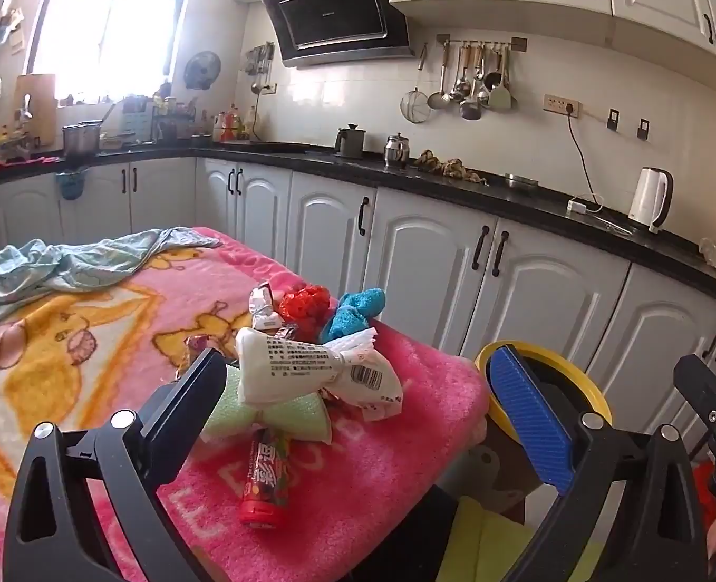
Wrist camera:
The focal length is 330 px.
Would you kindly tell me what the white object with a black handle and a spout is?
An electric kettle.

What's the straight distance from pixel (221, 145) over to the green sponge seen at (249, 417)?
about 174 centimeters

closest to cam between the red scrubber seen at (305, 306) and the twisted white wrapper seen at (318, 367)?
the twisted white wrapper

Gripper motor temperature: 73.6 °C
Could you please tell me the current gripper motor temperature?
73.6 °C

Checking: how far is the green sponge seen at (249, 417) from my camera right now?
about 25 centimeters

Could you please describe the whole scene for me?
This is a kitchen with white cabinets, a black countertop and utensils hanging on the wall, lit by a bright window. In the foreground, a table covered with a pink patterned blanket holds a small pile of packages and colourful items. The dark jaws of a gripper with blue pads are visible on both sides.

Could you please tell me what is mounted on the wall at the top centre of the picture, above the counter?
It is a black range hood.

